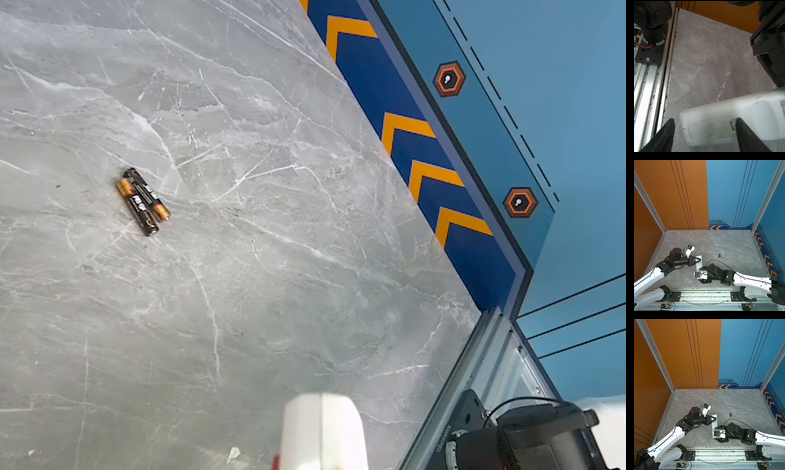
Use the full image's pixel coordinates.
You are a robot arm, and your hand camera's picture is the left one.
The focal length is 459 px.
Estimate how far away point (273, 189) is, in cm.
47.0
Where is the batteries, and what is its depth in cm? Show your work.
Position in the image: (143, 201)
Opposite edges: (125, 170), (158, 226)
Size in pixels = √((158 - 125)² + (226 - 170)²) = 65 px
True size ≈ 4.7 cm
Distance = focal length × true size / size in pixels = 459 × 4.7 / 65 = 33.2 cm
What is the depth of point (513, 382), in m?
0.67
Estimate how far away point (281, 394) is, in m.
0.38
